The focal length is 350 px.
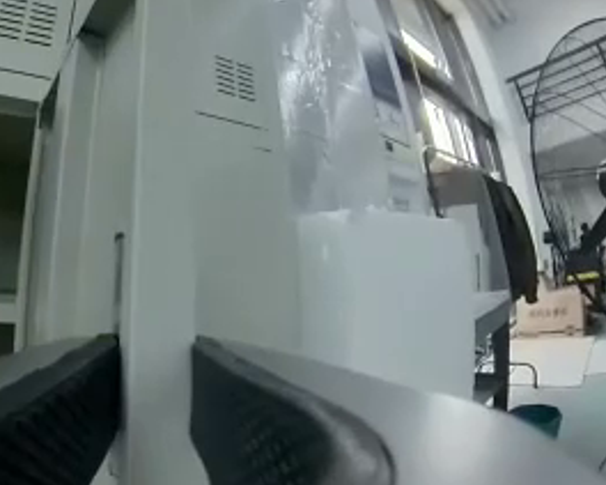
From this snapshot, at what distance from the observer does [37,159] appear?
246 mm

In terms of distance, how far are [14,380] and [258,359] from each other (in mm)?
66

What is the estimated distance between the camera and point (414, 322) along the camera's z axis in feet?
1.74

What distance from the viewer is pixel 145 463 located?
0.10 metres

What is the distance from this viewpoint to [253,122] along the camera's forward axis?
472mm

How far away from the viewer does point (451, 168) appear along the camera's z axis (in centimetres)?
201.0

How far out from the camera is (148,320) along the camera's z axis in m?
0.10

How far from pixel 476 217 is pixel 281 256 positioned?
178.3 cm

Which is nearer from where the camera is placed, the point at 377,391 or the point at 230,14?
the point at 377,391

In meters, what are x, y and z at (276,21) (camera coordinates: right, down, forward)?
(-0.023, -0.386, 0.553)

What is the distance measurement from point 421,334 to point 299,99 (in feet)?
1.33

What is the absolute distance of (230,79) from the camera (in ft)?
1.48

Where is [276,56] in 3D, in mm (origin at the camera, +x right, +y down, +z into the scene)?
(-28, -305, 537)

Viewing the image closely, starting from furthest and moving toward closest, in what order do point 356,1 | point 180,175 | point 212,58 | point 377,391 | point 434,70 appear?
1. point 434,70
2. point 356,1
3. point 212,58
4. point 180,175
5. point 377,391

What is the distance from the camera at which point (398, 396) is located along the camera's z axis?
8.4cm

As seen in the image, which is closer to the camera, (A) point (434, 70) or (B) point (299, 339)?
(B) point (299, 339)

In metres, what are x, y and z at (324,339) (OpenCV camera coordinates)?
(0.027, 0.109, 0.420)

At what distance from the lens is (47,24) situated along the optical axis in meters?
0.26

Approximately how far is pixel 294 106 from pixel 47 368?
0.54 m

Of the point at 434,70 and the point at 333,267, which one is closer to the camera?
the point at 333,267

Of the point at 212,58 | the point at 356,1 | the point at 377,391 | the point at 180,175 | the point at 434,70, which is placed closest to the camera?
the point at 377,391

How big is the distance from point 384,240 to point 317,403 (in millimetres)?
452

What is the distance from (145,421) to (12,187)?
2.161ft
